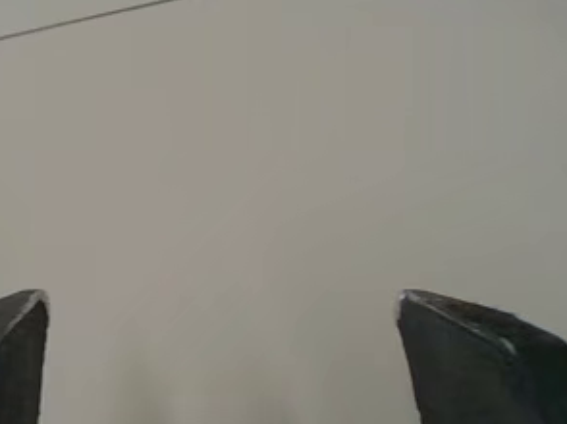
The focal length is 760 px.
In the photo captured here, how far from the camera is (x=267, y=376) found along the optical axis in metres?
0.155

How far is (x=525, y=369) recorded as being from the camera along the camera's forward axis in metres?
0.073

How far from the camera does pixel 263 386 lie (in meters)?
0.154

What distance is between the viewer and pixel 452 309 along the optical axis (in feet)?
0.297

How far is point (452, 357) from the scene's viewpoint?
8.7 centimetres
